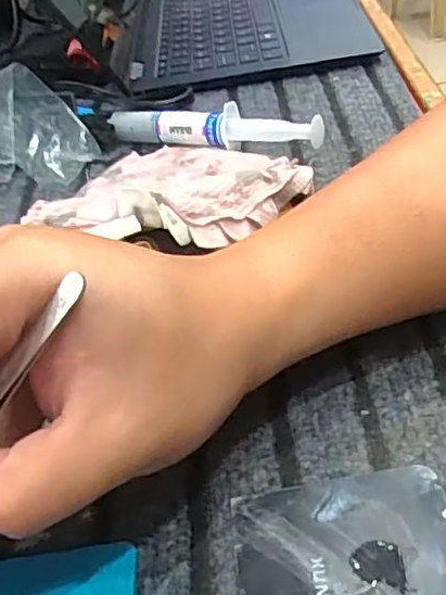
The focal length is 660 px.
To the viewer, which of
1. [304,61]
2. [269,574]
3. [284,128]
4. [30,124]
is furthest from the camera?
[304,61]

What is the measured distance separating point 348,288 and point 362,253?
0.01m

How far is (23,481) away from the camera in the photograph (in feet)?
0.61

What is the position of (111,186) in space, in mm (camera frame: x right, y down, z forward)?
(-68, -69, 414)

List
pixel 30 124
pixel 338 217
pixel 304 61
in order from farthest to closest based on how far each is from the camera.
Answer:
pixel 304 61 → pixel 30 124 → pixel 338 217

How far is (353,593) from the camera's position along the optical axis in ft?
0.69

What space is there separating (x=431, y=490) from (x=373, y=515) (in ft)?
0.08

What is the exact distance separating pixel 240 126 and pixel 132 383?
25.8 cm

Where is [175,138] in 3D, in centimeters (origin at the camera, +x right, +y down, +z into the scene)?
(-3.1, -10.6, 44.0)

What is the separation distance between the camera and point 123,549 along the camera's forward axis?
0.24 meters

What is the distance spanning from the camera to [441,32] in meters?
2.59

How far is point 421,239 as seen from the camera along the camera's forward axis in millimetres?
247

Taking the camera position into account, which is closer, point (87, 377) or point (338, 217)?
point (87, 377)

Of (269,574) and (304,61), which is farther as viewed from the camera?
(304,61)

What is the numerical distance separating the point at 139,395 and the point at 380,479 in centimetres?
9.9

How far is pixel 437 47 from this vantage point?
2.50 m

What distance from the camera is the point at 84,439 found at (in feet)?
0.63

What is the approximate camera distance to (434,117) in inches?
11.26

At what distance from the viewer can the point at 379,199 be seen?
25.5 cm

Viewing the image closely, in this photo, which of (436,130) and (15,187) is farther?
(15,187)

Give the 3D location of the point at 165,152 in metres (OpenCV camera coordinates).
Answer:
(-0.036, -0.094, 0.429)

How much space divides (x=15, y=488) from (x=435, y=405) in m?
0.16

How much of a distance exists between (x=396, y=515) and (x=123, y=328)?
0.12 m
